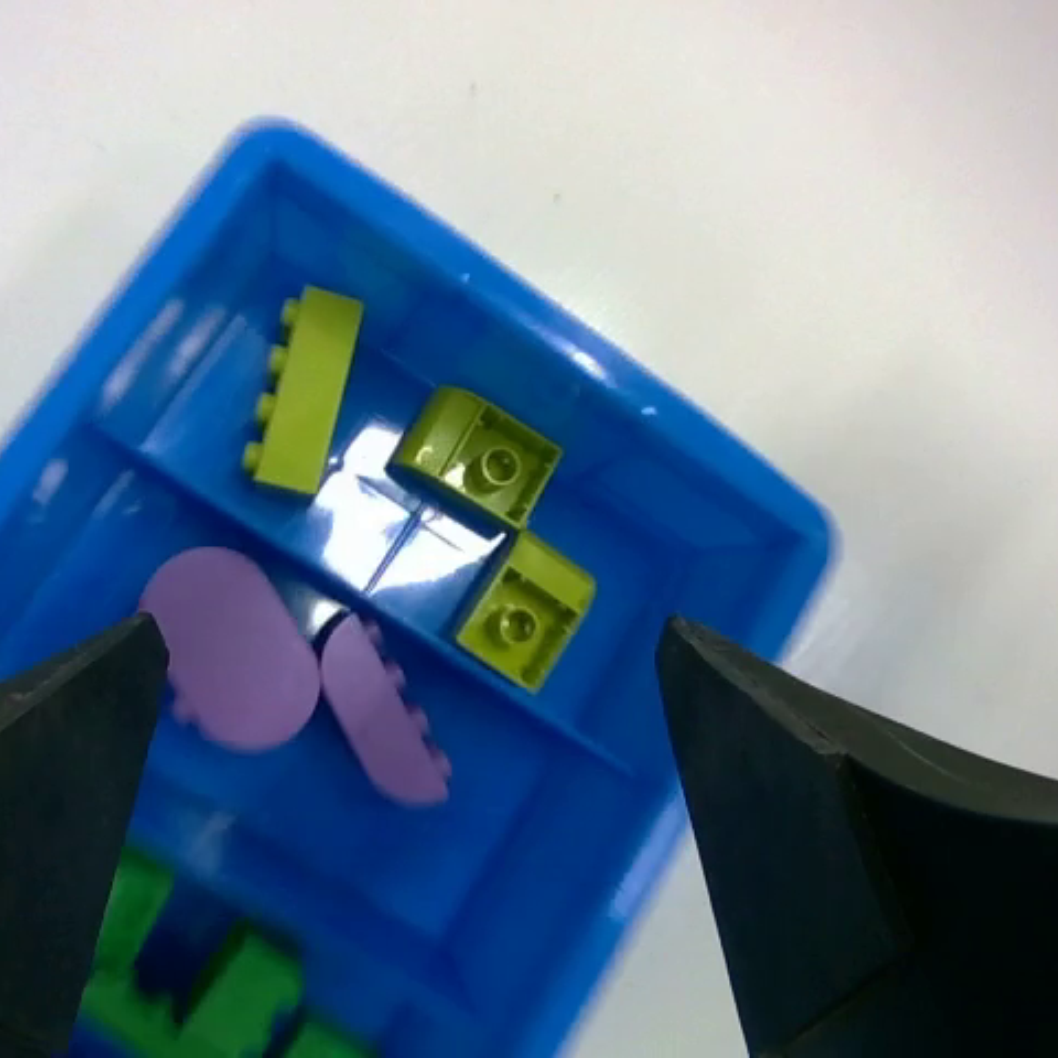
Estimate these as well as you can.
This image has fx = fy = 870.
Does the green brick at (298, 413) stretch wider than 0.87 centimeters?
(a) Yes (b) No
a
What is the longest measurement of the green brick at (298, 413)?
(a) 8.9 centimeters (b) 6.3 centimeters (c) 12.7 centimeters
b
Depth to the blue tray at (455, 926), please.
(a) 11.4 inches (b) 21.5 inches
a
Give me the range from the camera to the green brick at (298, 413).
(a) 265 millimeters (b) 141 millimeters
a
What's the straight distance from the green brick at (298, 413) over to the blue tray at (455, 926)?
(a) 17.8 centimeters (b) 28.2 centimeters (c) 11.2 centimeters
a
